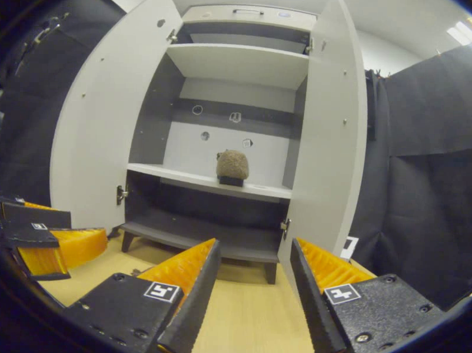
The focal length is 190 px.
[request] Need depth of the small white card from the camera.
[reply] Approximately 0.603 m.
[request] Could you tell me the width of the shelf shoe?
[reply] 0.072 m wide.
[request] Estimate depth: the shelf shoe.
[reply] I'd say 0.399 m.
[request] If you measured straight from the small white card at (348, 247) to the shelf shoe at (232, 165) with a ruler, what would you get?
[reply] That's roughly 0.577 m.
